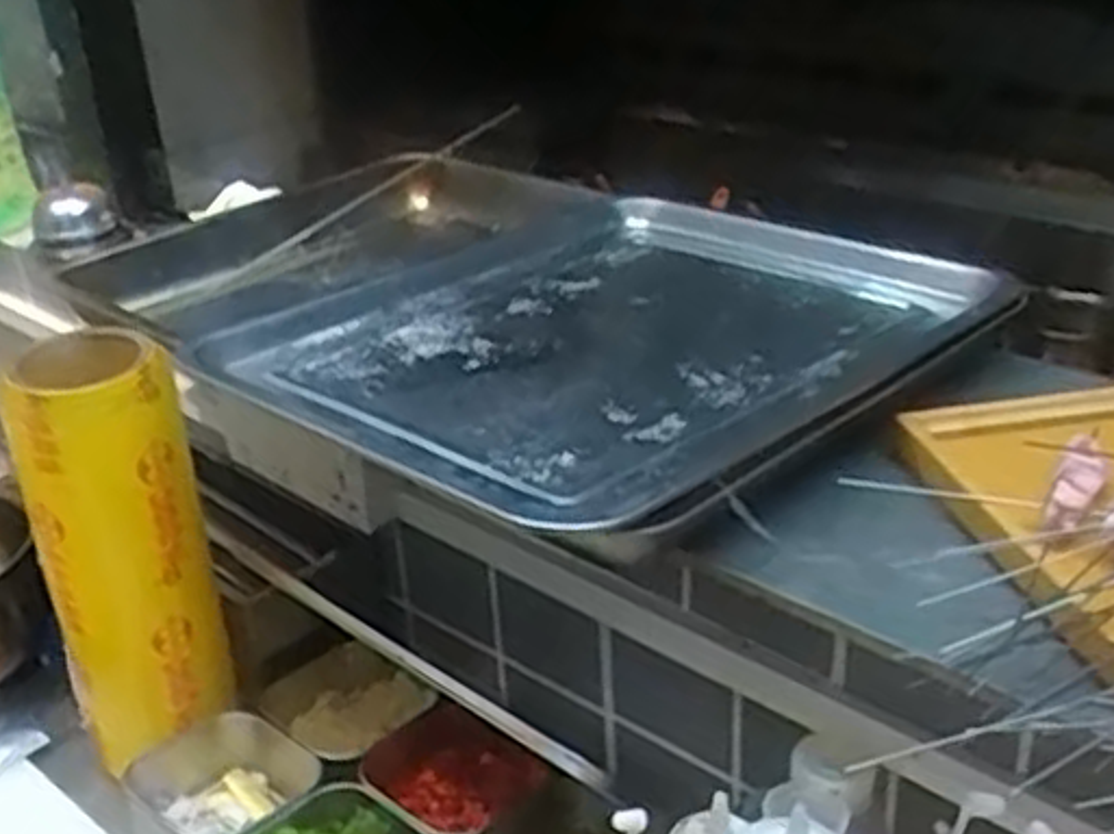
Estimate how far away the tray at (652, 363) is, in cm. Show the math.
Endpoints: (187, 357), (1018, 286)
Physical size ≈ 51.0 cm
Apparent size = √((1018 − 187)² + (357 − 286)²) = 834 px
Focal length ≈ 1280 px
Distance from the camera = focal length × physical size / apparent size = 1280 × 51.0 / 834 = 78.3 cm
